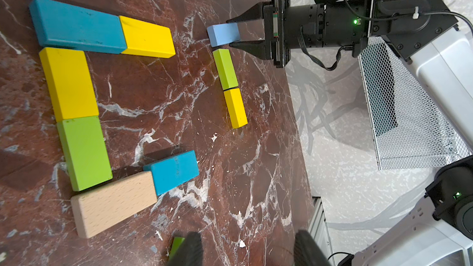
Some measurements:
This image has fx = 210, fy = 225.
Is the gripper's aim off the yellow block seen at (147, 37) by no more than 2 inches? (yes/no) no
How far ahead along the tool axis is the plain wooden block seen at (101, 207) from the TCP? Looks like 5.5 centimetres.
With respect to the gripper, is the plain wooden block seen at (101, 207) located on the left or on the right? Left.
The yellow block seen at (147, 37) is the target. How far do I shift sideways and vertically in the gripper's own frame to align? Move 10.6 centimetres to the left and 6.1 centimetres up.
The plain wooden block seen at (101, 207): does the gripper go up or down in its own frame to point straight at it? Shift down.
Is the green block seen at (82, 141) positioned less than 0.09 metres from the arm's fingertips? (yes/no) no
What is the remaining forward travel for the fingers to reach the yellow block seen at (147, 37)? 17.5 centimetres or so.
